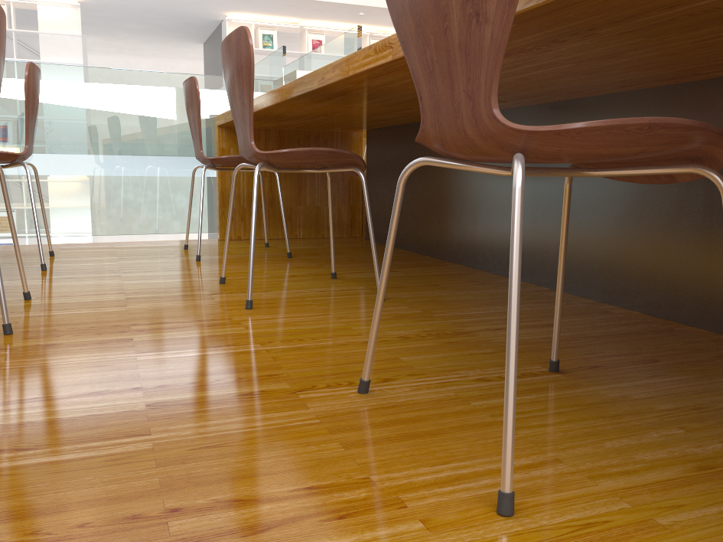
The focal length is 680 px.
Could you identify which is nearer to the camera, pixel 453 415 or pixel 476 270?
pixel 453 415

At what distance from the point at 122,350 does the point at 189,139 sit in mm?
2198

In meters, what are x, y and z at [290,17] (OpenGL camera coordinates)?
(-0.93, 3.32, -8.97)

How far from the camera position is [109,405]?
1.00 metres

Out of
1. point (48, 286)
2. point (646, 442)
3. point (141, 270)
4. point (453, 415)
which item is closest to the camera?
point (646, 442)

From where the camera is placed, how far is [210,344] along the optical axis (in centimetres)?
135

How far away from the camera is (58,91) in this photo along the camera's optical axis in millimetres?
3054

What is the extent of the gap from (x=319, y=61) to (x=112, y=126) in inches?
60.6

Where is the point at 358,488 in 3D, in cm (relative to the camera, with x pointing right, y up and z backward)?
(0, -24, -74)

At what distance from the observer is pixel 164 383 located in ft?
3.63

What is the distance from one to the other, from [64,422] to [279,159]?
975mm

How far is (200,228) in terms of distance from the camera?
8.57 feet

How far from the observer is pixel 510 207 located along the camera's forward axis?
7.37 ft

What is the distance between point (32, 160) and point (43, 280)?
3.84 ft

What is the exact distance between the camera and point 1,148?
2.99 meters

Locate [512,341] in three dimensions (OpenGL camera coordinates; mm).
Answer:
(155, -73, -692)

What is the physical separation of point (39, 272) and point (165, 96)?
1.30 m

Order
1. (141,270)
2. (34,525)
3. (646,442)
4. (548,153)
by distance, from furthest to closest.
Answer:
(141,270), (646,442), (548,153), (34,525)

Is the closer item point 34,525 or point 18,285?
point 34,525

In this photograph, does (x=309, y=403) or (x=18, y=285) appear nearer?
(x=309, y=403)

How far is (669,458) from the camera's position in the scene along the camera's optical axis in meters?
0.83

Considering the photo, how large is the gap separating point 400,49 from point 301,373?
627 millimetres

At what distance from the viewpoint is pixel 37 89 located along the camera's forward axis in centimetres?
239
